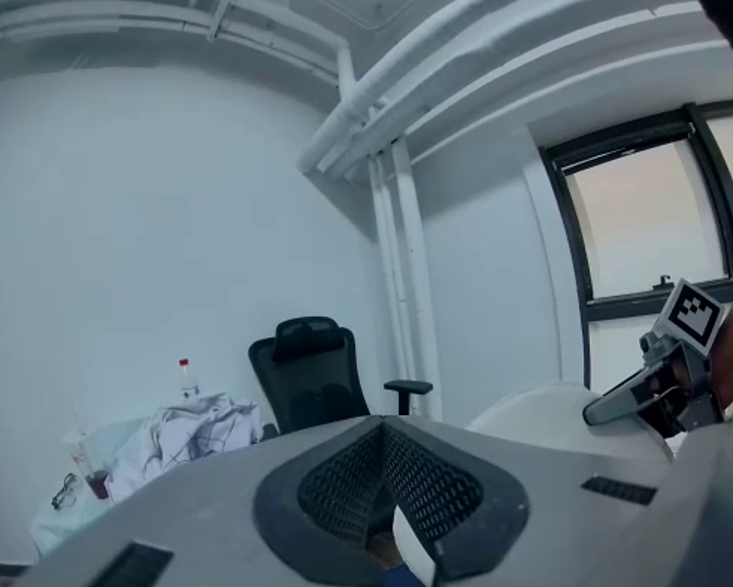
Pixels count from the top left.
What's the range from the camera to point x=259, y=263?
40.7 inches

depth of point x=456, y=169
42.5 inches

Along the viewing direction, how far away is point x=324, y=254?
50.8 inches

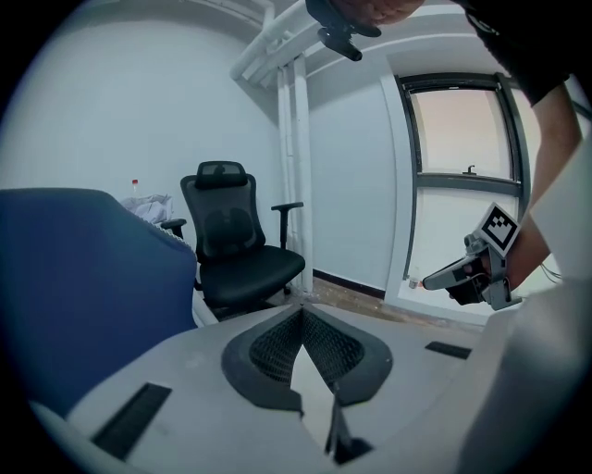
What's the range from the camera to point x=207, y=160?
32.3 inches

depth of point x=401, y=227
28.6 inches

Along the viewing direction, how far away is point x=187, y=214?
30.7 inches

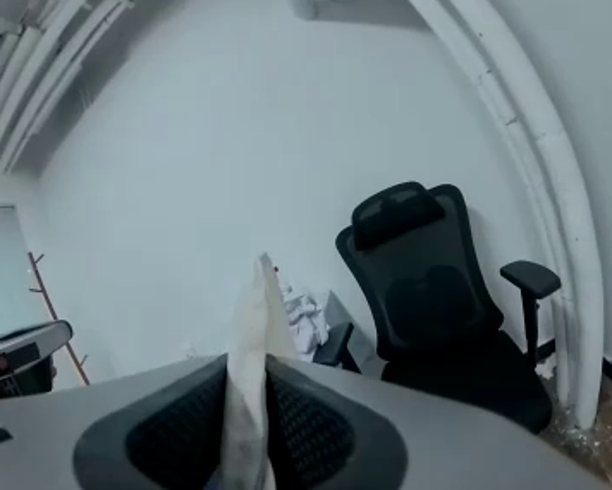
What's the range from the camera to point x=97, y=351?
66.7 inches

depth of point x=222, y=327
53.0 inches

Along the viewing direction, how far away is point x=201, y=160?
47.8 inches

